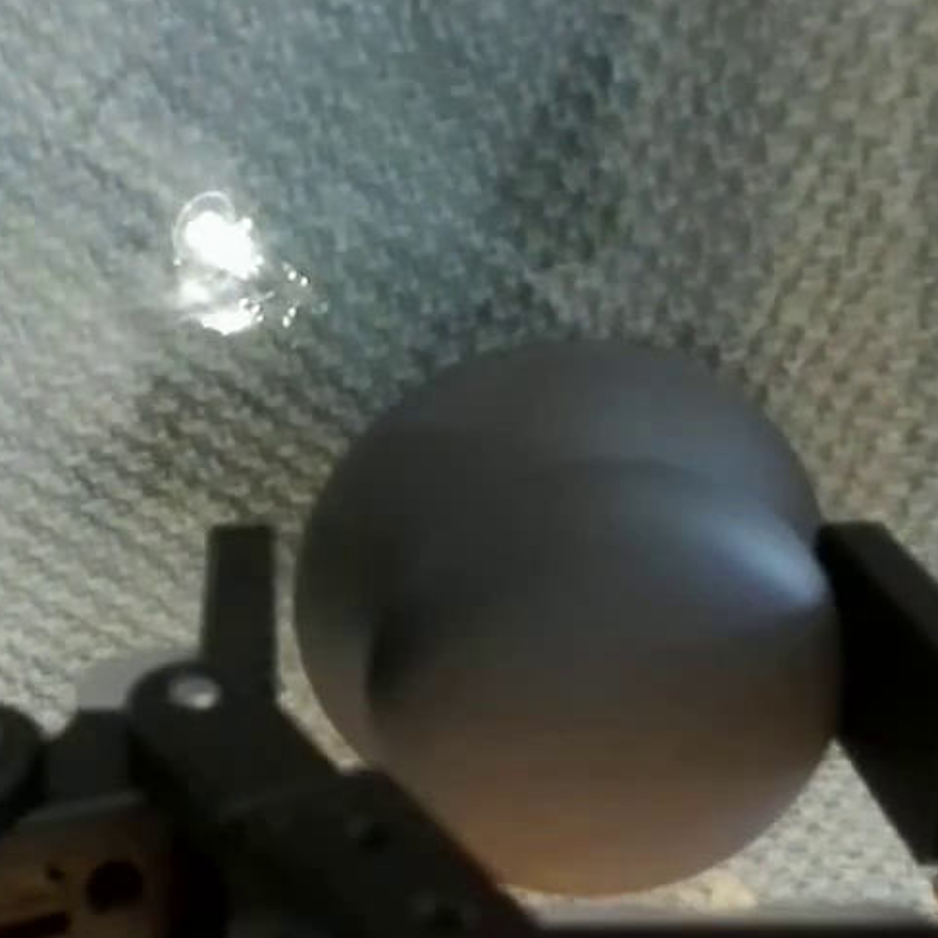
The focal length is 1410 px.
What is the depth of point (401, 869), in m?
0.092
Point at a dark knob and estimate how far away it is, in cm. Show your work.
Pixel: (571, 642)
Edges: (525, 348), (606, 894)
Span in the image = sqrt((606 - 525)^2 + (894 - 348)^2) = 552 px
Real span: about 6.0 cm
Depth = focal length * real span / span in the image = 1410 * 6.0 / 552 = 15.3 cm
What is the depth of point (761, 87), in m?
0.176
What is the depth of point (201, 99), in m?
0.176
